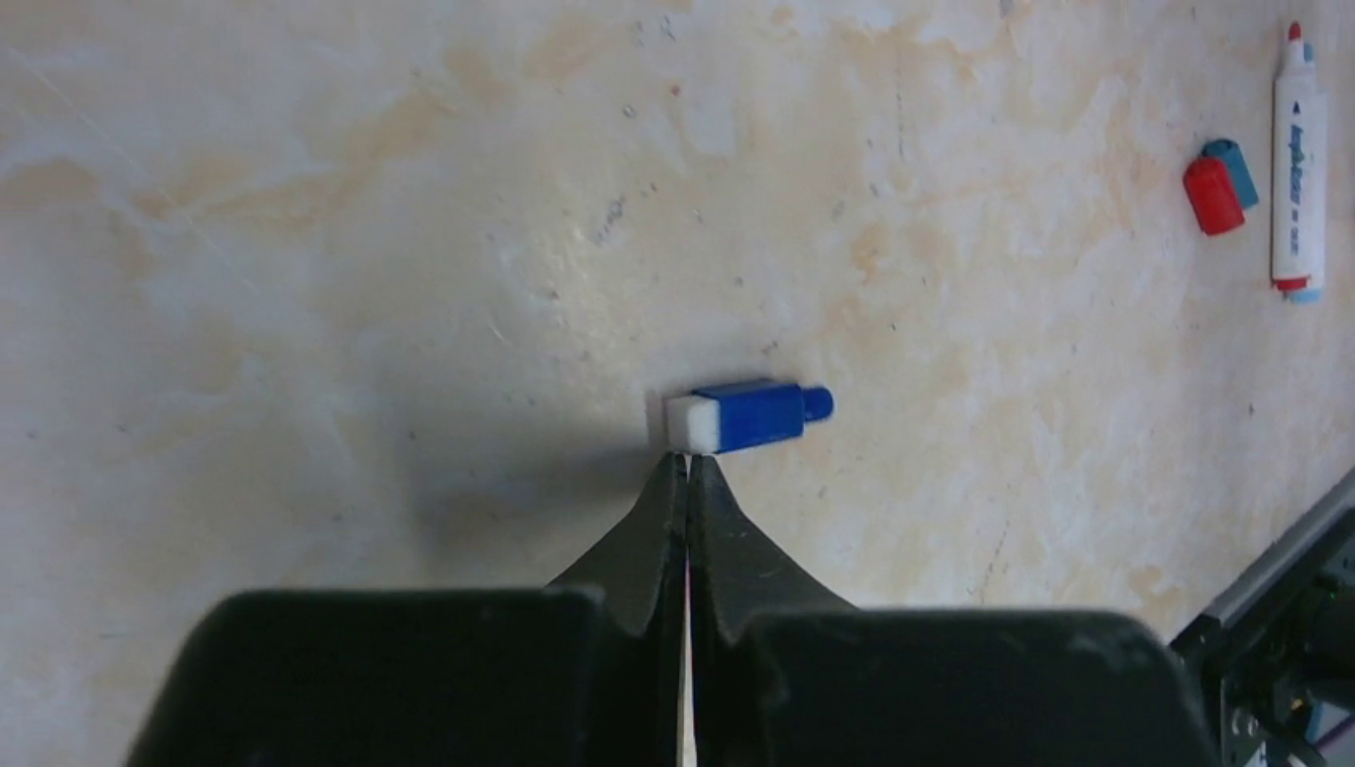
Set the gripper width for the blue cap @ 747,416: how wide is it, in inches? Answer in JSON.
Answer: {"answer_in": 0.6}
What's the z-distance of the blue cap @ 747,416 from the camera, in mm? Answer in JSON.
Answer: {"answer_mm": 151}
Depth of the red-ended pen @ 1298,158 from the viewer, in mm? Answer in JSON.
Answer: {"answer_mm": 290}
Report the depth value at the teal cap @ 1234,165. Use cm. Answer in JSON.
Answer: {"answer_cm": 25.7}
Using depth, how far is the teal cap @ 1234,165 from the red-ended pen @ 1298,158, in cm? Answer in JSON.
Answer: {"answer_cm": 6.4}
